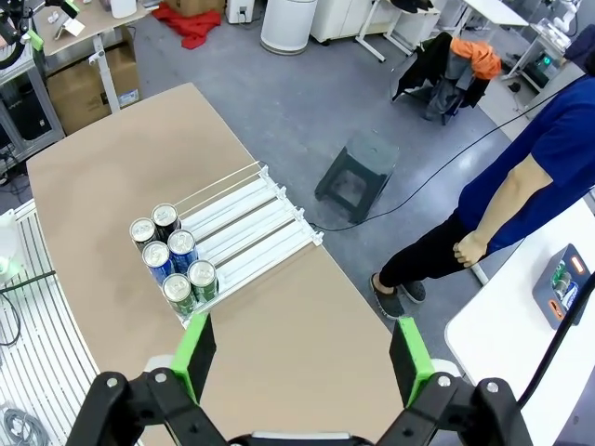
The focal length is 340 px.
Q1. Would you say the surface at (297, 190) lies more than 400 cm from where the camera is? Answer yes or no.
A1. no

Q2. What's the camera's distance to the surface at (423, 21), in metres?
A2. 2.613 m

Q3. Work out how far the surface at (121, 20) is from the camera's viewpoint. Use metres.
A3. 1.277 m

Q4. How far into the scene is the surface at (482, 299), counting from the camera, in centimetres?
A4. 84.3 cm

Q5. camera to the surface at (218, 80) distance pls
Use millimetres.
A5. 2188 mm

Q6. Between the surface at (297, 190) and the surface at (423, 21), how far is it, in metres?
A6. 2.255 m

